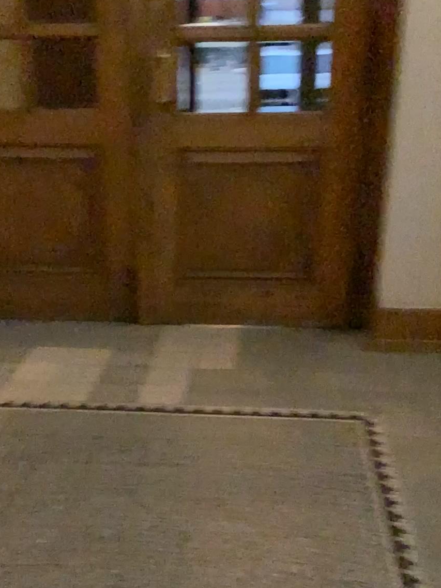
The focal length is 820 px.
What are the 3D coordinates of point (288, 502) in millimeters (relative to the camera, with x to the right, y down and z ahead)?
(225, 684, 2673)

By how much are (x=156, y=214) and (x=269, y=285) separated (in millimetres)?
671

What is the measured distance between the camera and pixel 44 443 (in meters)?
3.02

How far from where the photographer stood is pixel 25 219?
13.8 feet

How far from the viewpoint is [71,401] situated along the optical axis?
11.1ft

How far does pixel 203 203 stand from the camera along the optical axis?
412 cm

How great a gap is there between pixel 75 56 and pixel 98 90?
19cm

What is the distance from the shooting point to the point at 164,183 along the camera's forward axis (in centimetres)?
409

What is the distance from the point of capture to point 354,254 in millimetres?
4183

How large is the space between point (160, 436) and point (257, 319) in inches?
51.0

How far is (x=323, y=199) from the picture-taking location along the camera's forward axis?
13.2 ft

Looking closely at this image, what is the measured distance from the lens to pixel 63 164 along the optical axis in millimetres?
4106

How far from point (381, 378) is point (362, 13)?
64.9 inches

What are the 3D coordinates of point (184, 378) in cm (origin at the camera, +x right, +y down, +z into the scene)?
(-16, 37, 361)

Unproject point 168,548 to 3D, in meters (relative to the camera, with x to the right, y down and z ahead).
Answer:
(-0.16, 0.76, 2.42)

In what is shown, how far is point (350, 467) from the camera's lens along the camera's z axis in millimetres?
2886
